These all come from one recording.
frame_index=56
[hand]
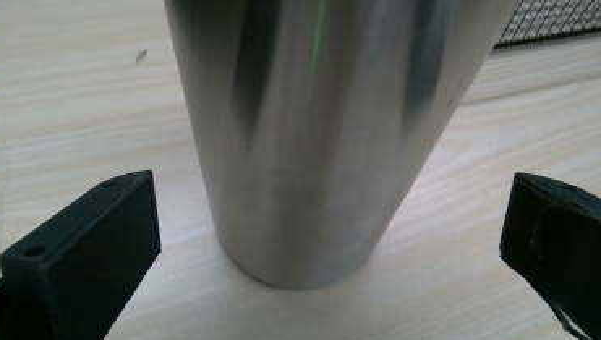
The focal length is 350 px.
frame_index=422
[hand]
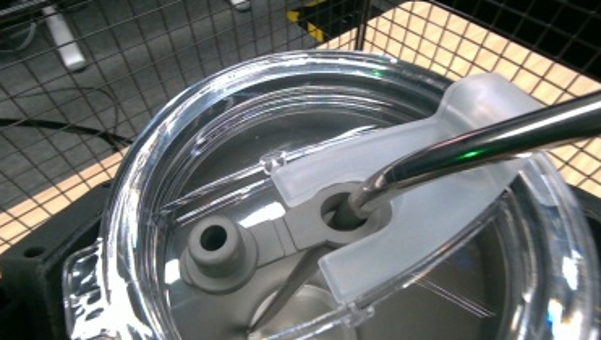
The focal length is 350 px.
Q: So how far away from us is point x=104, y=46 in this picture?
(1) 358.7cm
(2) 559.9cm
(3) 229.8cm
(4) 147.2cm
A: 4
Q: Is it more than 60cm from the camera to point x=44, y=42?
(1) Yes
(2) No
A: 1
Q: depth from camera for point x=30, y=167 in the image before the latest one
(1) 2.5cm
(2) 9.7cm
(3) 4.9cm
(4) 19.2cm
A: 4
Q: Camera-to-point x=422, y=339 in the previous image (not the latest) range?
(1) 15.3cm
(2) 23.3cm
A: 1
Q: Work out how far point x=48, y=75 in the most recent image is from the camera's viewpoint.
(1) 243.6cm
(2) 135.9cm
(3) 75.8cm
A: 2
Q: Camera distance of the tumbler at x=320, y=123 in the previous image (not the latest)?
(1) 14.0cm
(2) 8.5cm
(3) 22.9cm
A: 2
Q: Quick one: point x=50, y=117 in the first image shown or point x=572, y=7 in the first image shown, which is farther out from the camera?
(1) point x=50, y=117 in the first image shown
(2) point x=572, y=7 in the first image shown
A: 2
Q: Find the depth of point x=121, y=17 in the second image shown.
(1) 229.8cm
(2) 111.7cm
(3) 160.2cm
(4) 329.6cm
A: 3
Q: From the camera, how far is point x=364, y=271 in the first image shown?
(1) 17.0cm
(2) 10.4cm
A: 1
